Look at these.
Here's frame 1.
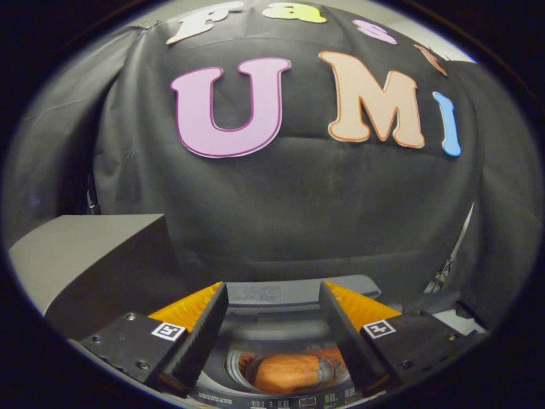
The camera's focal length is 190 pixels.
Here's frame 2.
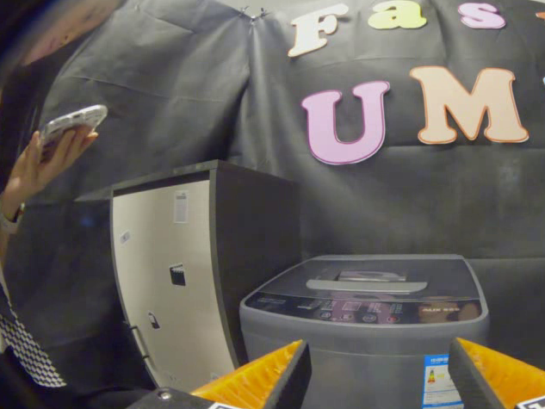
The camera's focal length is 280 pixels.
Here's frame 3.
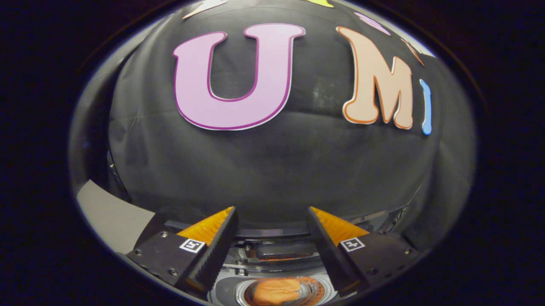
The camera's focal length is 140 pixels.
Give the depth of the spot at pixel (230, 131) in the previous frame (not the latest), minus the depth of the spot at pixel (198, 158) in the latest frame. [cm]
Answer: 76 centimetres
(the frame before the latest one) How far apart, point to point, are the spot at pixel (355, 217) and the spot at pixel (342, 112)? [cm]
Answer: 40 centimetres
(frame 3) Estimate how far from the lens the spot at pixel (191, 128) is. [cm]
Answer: 26 centimetres
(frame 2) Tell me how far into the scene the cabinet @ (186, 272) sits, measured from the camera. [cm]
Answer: 47 centimetres
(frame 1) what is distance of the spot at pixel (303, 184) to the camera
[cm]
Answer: 43 centimetres
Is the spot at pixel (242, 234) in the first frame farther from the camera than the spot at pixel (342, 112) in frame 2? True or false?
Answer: false
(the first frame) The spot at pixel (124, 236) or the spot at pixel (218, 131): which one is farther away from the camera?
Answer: the spot at pixel (218, 131)
